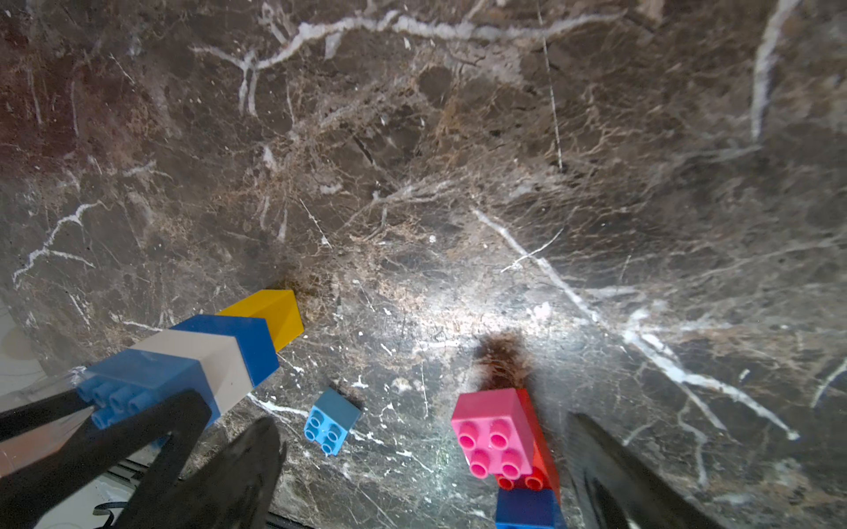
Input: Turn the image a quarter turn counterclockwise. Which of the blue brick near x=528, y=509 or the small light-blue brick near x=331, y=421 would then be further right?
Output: the blue brick
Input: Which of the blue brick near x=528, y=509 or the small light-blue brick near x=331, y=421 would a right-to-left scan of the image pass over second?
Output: the small light-blue brick
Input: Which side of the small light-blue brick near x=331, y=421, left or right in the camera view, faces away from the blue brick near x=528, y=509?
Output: left
